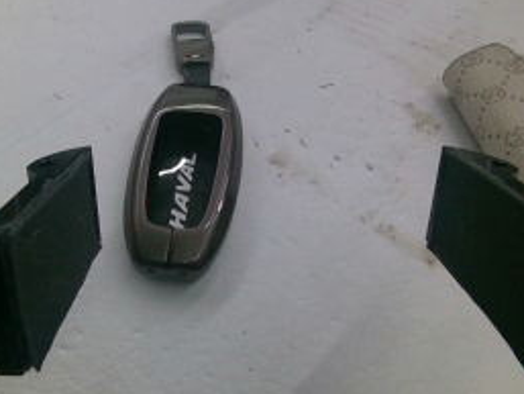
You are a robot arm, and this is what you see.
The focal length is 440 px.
Find the true width of the car key fob at 186,162. Tell me briefly.
About 3.9 centimeters across.
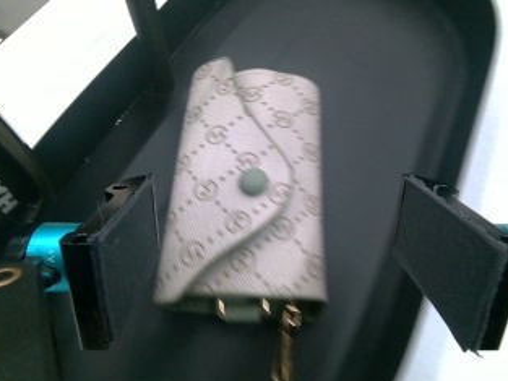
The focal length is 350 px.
Find the true width of the beige monogrammed snap-buttoned key pouch at 241,265. Tell me briefly.
About 5.6 centimeters across.
